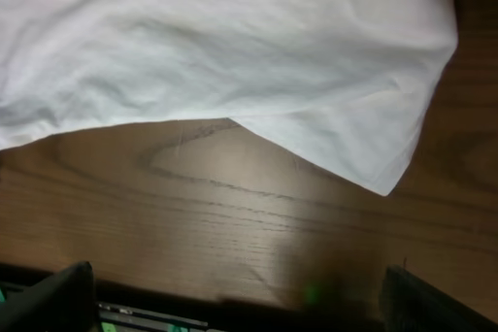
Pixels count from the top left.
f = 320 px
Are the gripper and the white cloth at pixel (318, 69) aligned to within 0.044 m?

no

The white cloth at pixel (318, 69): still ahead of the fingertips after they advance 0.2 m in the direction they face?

no

